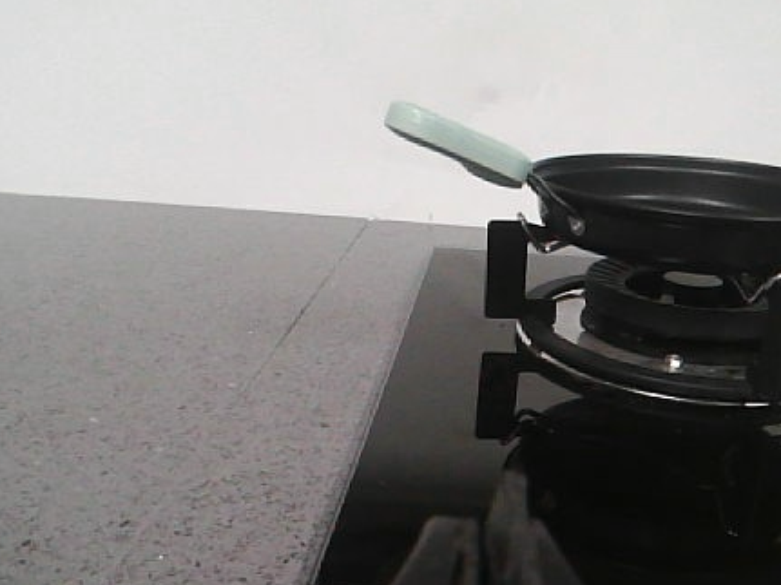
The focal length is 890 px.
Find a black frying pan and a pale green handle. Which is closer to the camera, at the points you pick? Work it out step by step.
Black frying pan: at (769, 201), depth ≈ 49.0 cm
Pale green handle: at (486, 158), depth ≈ 35.8 cm
Depths: 35.8 < 49.0
Answer: pale green handle
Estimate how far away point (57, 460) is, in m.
0.322
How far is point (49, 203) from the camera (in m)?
0.706
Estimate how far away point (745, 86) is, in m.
0.682
